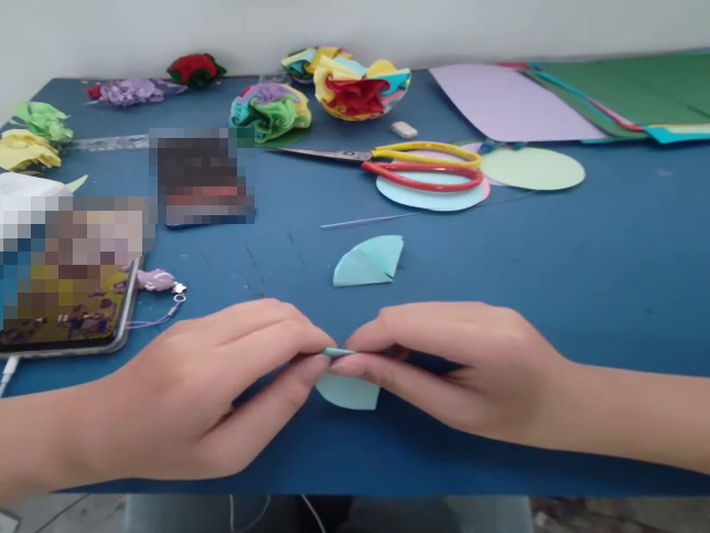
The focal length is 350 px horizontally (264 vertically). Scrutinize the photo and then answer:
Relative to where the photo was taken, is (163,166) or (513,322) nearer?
(513,322)

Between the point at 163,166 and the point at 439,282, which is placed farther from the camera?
the point at 163,166

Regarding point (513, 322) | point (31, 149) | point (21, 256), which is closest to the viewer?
point (513, 322)

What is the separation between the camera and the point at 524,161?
0.366 meters

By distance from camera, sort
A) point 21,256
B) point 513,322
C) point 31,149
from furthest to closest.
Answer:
point 31,149 → point 21,256 → point 513,322

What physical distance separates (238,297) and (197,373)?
0.114 meters

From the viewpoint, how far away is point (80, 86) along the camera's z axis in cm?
40.9

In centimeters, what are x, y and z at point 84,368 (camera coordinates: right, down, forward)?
(-15.7, 8.0, 17.9)

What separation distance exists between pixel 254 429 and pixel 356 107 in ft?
1.217

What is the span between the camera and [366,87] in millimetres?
335

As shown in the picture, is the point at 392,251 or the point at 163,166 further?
the point at 163,166

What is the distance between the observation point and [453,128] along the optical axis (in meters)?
0.395

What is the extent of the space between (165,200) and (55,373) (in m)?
0.188

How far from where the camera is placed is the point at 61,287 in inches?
7.75

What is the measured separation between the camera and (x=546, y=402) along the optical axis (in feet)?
0.517

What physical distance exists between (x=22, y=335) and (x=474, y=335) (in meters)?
0.245

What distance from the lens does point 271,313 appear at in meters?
0.150

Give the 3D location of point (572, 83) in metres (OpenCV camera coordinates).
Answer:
(0.254, -0.294, 0.474)

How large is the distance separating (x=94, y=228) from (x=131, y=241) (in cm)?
4.2

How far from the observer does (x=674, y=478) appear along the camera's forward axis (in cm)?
18.7

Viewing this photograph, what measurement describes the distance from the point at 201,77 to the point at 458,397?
0.527m

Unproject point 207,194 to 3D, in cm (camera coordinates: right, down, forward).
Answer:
(-13.0, -8.5, 28.4)

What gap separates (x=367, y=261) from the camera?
0.816ft
